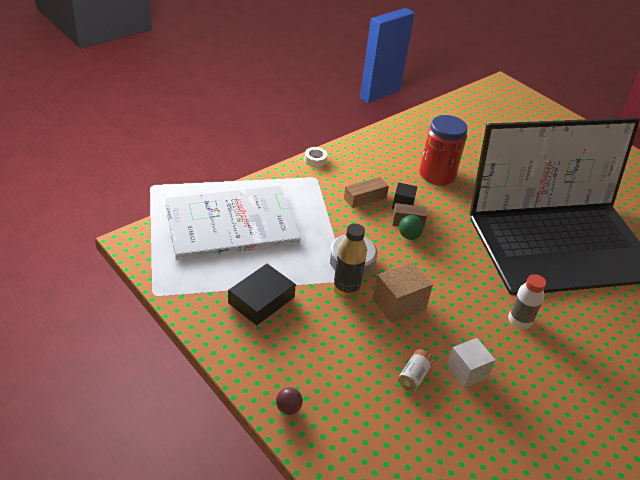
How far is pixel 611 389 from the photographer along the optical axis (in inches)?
43.97

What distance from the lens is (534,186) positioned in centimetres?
138.3

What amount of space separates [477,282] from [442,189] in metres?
0.269

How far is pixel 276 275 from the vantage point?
1190mm

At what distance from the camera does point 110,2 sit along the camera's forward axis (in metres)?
3.139

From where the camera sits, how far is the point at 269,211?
4.400ft

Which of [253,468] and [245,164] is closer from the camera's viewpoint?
[253,468]

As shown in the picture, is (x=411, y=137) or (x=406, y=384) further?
(x=411, y=137)

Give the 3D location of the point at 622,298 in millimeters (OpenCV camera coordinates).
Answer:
(551, 107, 1271)

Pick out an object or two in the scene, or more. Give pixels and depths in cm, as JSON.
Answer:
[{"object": "box", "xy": [261, 294], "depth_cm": 115.5}]

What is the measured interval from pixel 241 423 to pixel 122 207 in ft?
5.021

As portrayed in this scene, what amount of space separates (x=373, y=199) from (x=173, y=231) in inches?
15.89

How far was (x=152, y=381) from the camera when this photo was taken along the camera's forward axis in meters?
1.899

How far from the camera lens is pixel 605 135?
1354 millimetres

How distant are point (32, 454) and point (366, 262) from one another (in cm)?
104.5

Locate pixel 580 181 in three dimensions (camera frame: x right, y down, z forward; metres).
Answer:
(0.523, -0.117, 1.401)

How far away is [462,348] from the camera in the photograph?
1091 millimetres

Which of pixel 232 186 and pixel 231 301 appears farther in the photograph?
pixel 232 186
